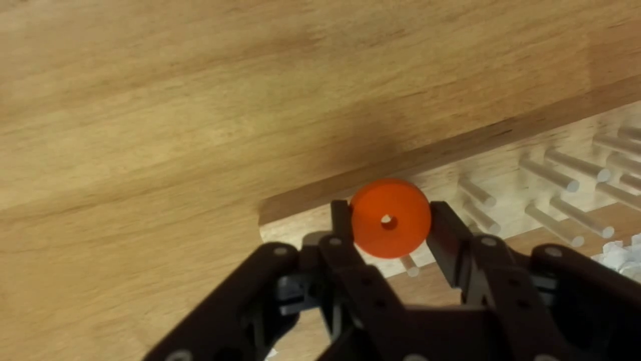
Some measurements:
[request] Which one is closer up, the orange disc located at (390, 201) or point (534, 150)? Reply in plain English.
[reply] Weighing the orange disc located at (390, 201) against point (534, 150) for camera distance, the nearer is the orange disc located at (390, 201).
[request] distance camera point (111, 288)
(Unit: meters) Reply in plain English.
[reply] In camera coordinates, point (111, 288) has a depth of 0.200 m.
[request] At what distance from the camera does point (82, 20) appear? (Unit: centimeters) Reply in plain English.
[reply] Looking through the camera, point (82, 20) is about 15.8 cm away.
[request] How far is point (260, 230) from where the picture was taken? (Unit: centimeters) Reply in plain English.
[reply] The camera is separated from point (260, 230) by 18.9 cm.
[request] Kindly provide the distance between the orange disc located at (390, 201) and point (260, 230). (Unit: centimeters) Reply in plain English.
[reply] The segment joining the orange disc located at (390, 201) and point (260, 230) has a length of 7.2 cm.
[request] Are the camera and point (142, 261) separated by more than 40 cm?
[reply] no
